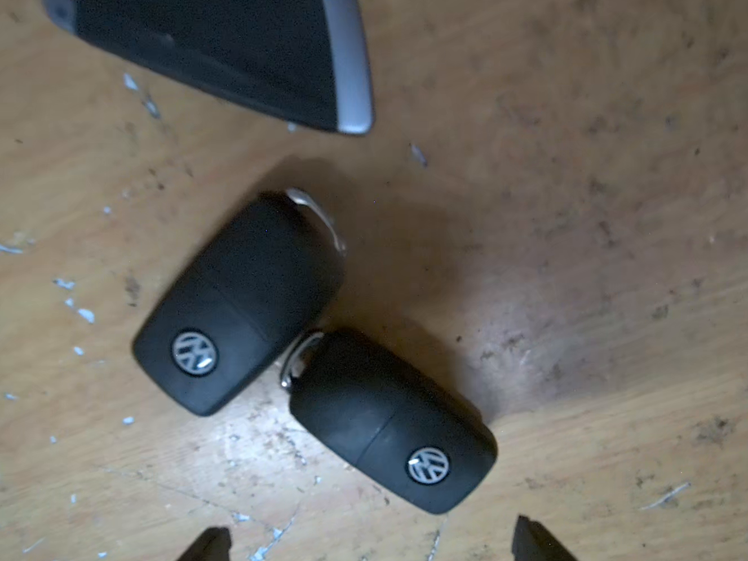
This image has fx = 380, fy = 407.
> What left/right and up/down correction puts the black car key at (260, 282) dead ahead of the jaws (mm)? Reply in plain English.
You'd go 28 millimetres left and 54 millimetres up.
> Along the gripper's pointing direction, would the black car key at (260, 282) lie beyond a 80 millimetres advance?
No
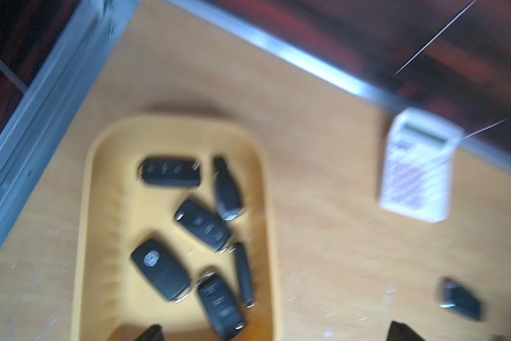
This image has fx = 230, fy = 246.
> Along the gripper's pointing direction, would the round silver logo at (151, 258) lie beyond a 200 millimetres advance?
No
